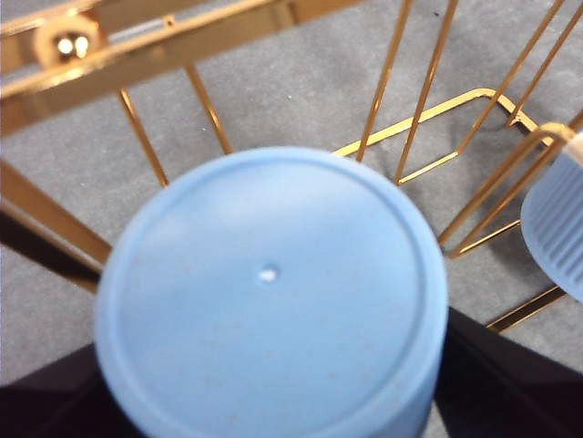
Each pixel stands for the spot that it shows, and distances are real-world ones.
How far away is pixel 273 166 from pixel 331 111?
0.193m

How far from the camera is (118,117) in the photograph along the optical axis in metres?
0.274

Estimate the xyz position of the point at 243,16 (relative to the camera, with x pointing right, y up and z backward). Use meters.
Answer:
(-0.009, 0.033, -0.067)

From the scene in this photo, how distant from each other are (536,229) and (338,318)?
14.8 centimetres

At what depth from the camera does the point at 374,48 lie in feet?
0.965

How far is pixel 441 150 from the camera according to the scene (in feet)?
0.841

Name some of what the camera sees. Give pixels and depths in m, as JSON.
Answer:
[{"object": "rack", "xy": [165, 46], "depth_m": 0.064}]

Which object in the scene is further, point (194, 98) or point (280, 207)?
point (194, 98)

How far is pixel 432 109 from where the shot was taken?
27.0 centimetres

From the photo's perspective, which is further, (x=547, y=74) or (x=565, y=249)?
(x=547, y=74)

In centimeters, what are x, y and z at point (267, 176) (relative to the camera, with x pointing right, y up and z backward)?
(-0.7, 0.9, -8.8)

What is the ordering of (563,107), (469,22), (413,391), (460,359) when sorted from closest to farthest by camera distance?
(413,391) → (460,359) → (563,107) → (469,22)

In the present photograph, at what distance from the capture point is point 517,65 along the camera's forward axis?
0.787ft

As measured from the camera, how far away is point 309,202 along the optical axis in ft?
0.277

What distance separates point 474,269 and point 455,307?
11.7cm

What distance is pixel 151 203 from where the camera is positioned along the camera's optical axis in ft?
0.280

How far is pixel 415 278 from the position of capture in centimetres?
7.5

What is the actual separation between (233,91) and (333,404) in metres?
0.251
